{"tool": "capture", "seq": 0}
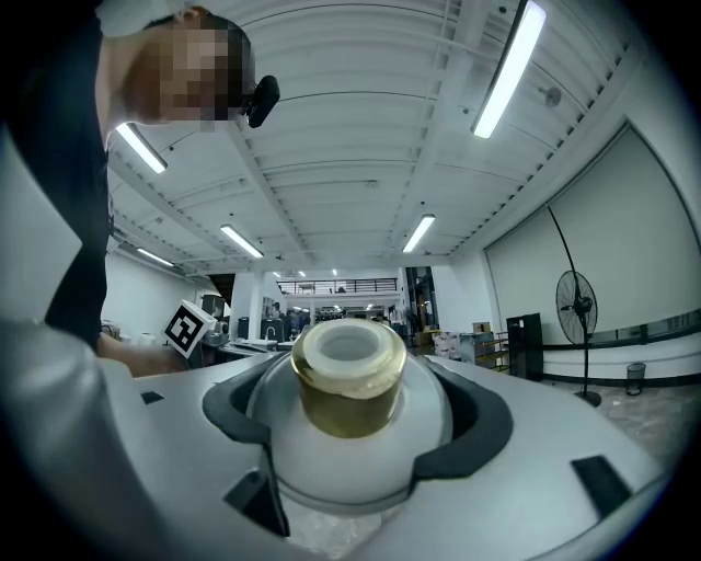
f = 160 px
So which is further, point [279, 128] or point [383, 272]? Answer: point [383, 272]
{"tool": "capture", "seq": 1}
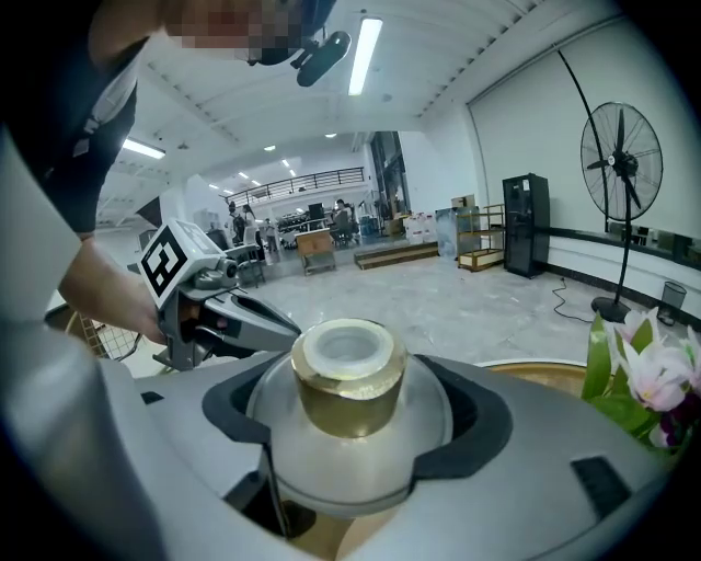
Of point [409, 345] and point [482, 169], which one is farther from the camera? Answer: point [482, 169]
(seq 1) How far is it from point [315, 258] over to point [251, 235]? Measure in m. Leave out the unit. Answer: 1.7
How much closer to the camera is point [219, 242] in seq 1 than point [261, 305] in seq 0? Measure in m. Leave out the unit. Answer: 1.0
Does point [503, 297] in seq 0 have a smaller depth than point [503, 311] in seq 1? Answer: no
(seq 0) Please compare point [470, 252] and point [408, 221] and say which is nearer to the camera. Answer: point [408, 221]
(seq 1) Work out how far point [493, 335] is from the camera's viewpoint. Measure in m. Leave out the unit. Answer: 0.8
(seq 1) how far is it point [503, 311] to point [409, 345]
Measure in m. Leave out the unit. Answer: 0.8
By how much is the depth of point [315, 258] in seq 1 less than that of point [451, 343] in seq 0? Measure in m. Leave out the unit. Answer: 0.5
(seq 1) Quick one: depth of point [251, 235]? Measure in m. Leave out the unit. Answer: 3.4
